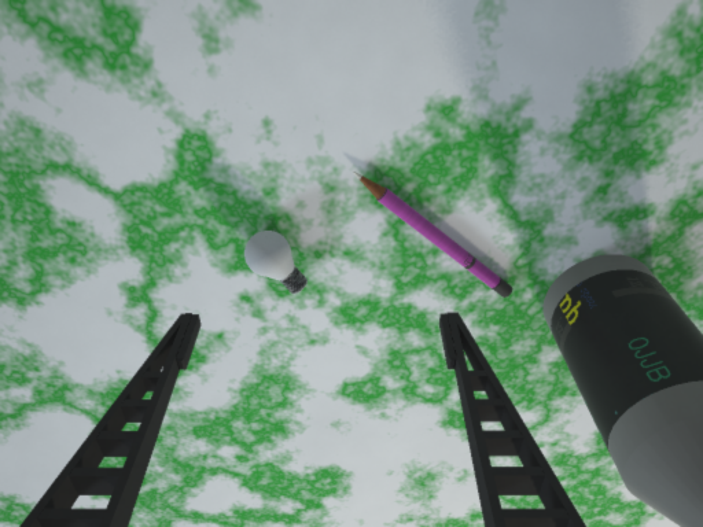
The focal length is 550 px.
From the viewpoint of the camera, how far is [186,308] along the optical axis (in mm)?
322

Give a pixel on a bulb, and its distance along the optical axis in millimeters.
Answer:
(273,260), 277 millimeters

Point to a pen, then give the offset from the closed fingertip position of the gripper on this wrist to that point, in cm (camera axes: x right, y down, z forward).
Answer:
[437, 236], offset (5.4, -3.0, 13.4)

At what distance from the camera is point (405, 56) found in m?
0.245

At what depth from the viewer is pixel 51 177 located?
10.79 inches

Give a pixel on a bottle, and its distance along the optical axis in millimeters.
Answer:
(636, 376), 241 millimeters

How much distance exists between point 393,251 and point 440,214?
0.033m

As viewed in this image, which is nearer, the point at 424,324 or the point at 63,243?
the point at 63,243

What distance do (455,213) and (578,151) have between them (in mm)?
67

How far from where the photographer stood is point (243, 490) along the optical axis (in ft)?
1.387

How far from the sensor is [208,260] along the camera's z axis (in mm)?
303

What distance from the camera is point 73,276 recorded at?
0.308 meters

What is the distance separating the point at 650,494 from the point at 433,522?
26.1cm

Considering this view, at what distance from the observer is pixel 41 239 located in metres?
0.294

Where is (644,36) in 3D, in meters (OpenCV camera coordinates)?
(0.129, -0.100, 0.242)

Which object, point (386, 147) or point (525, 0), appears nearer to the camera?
point (525, 0)

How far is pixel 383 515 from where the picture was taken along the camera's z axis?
0.445 m

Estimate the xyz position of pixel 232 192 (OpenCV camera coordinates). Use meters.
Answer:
(-0.061, -0.036, 0.281)

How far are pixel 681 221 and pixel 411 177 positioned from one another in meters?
0.150

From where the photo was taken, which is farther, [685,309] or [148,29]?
[685,309]
